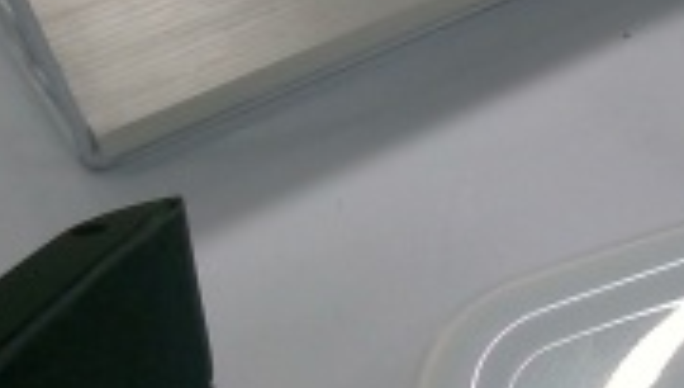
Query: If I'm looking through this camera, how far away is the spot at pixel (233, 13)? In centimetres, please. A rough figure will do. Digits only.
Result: 29
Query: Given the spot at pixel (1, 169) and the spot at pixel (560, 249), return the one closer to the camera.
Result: spot at pixel (560, 249)
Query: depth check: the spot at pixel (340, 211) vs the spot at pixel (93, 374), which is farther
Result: spot at pixel (340, 211)
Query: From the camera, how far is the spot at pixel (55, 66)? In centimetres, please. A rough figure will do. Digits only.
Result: 25
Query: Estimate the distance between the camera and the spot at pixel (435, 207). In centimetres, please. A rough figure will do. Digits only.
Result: 24
